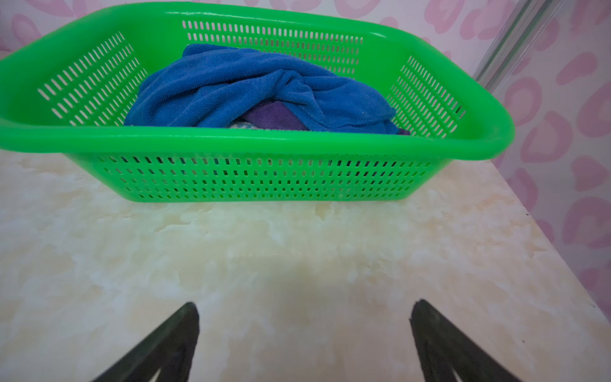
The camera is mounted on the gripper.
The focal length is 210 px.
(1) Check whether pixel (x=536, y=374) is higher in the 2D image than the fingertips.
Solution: No.
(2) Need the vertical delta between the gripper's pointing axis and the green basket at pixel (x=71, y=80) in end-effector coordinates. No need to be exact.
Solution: 85 millimeters up.
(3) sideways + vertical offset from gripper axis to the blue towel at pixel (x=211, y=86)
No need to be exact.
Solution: 80 millimeters left, 80 millimeters up.
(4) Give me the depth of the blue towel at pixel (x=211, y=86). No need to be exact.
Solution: 191 millimeters.
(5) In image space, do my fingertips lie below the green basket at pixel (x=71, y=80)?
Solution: Yes.
